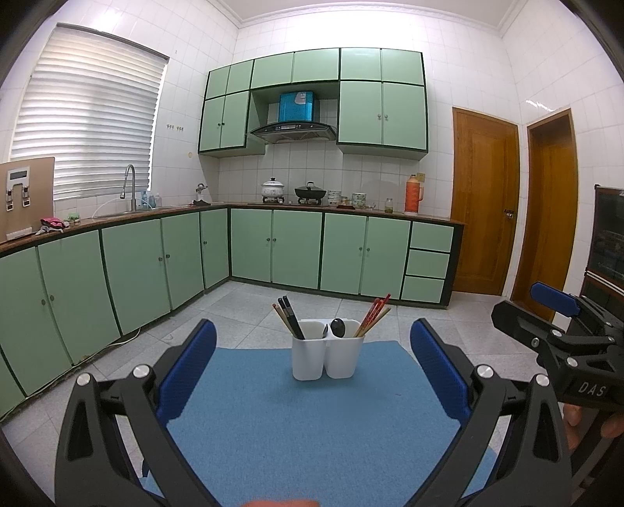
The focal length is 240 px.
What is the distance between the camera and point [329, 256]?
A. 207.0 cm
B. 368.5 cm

A.

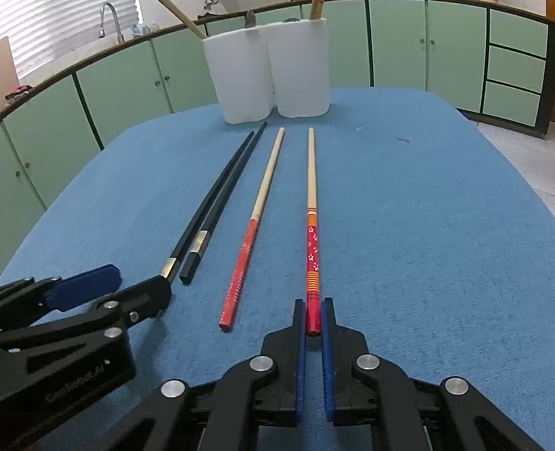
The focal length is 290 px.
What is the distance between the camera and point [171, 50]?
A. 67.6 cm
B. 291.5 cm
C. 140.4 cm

C.

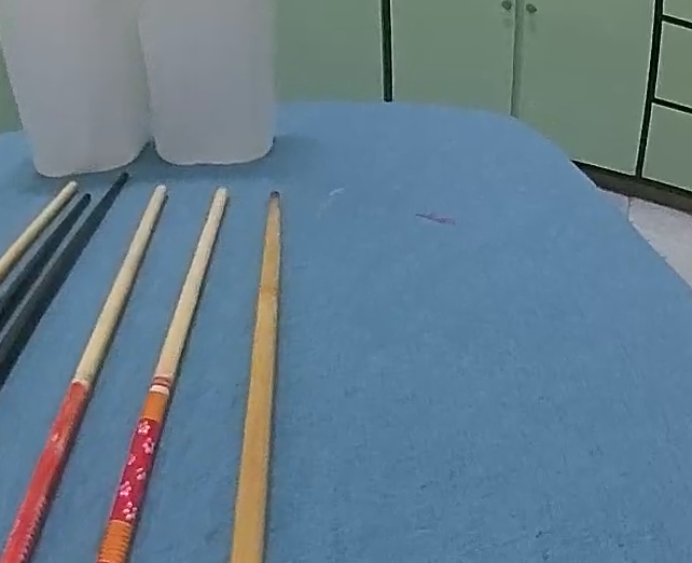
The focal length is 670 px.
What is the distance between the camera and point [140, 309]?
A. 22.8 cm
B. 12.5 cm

A.

